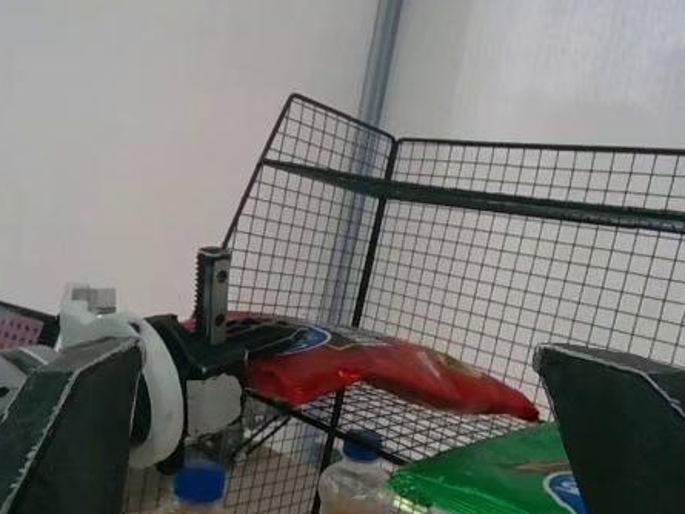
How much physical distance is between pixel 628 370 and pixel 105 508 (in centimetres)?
7.1

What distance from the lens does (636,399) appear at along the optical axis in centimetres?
7.8

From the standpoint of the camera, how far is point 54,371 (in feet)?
0.239

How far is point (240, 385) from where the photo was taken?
0.930 feet

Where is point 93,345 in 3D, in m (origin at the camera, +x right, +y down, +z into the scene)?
(-0.038, 0.014, 0.091)

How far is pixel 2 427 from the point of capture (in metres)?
0.064

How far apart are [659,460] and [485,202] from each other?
10.02 inches

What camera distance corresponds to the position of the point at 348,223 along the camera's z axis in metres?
0.832

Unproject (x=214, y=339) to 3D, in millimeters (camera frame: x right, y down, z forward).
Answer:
(-58, 37, 272)

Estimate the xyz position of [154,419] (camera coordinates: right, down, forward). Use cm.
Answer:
(-7.5, 6.5, 23.7)

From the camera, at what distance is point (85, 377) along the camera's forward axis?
0.243ft

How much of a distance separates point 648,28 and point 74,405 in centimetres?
80.6

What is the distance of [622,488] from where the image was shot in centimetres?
8.2

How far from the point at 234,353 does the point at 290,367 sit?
0.029m

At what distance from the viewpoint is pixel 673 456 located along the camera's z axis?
0.072m

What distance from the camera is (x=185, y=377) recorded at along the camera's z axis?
25.3 cm

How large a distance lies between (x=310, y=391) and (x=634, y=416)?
0.215 m
